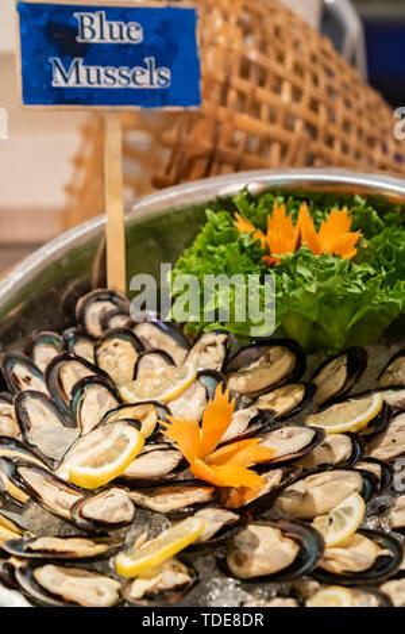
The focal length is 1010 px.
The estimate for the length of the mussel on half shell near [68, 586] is 5.9 centimetres.
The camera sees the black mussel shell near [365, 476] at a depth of 63.1 centimetres.
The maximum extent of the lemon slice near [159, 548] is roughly 5.6 centimetres.
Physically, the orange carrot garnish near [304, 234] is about 9.5 centimetres in length.
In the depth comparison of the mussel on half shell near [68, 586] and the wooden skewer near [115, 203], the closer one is the mussel on half shell.
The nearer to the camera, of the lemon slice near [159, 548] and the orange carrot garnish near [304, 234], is the lemon slice.
